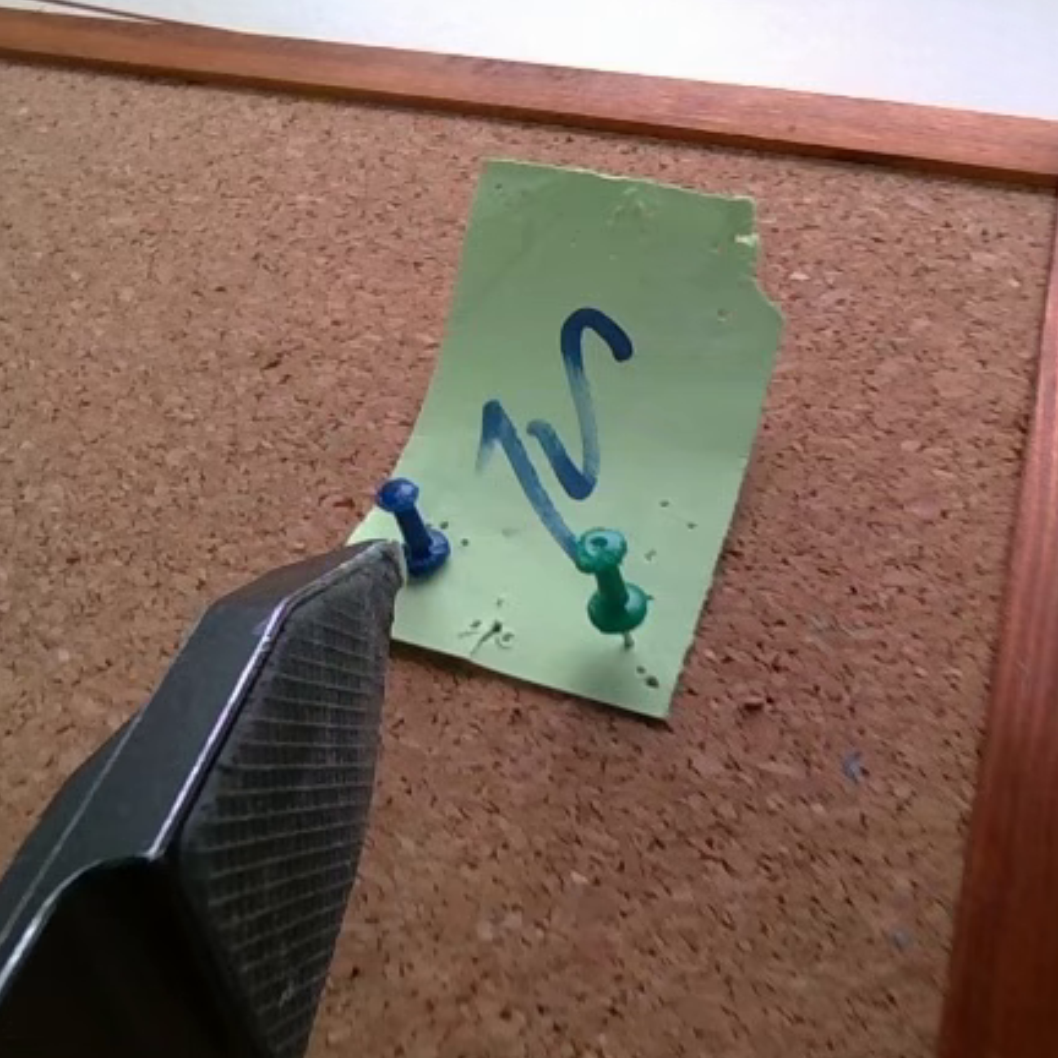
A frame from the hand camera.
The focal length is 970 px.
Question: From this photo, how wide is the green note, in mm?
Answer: Around 50 millimeters

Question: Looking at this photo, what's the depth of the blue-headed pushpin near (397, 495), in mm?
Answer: Around 122 millimeters

